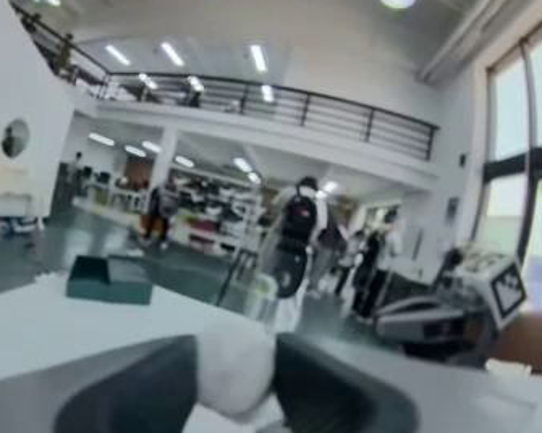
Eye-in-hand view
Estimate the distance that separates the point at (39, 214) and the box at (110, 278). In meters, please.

3.49 m

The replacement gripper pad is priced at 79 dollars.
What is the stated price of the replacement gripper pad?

The replacement gripper pad is priced at 79 dollars.

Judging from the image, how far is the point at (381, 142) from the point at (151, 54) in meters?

7.79 m

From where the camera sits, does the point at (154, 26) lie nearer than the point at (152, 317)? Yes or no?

no

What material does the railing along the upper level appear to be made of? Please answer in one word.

Metal

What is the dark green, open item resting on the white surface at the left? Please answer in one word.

Box

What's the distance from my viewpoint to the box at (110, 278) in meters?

0.62 m

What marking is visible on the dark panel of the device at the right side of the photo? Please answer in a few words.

A black-and-white pattern

